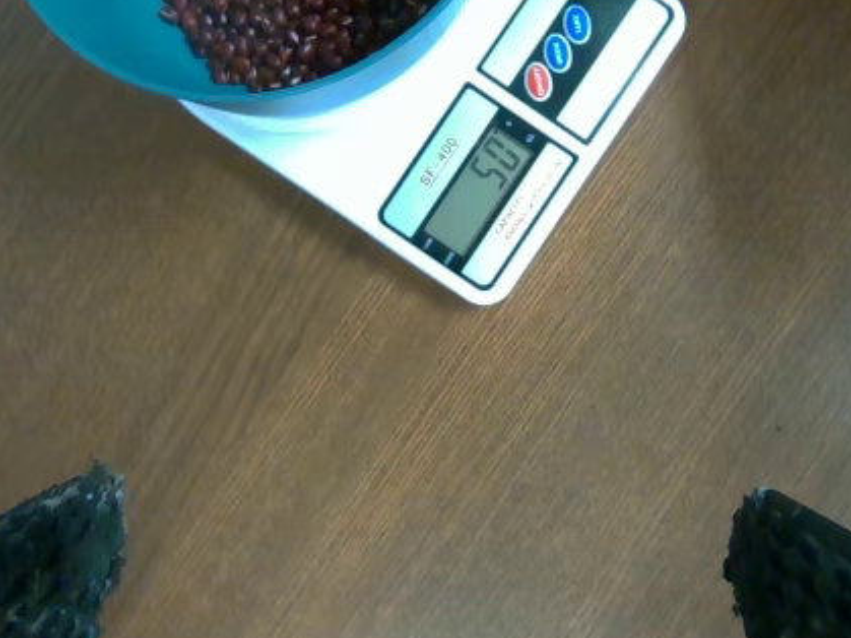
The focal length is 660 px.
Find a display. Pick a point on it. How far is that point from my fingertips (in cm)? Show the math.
Where the fingertips would meet: pixel (431, 521), depth ≈ 9.5 cm
Display: pixel (498, 165), depth ≈ 27.1 cm
Forward = object depth - fingertip depth = 27.1 - 9.5 = 17.6 cm
Right of the fingertips ≈ 2.6 cm
Down from the fingertips ≈ -8.4 cm
Straight-line distance = sqrt(forward^2 + right^2 + down^2) = sqrt(17.6^2 + 2.6^2 + (-8.4)^2) = 19.7 cm
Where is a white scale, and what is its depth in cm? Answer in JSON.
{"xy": [451, 161], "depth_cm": 27.1}
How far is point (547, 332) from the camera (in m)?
0.28
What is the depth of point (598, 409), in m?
0.28
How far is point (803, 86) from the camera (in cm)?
28.1
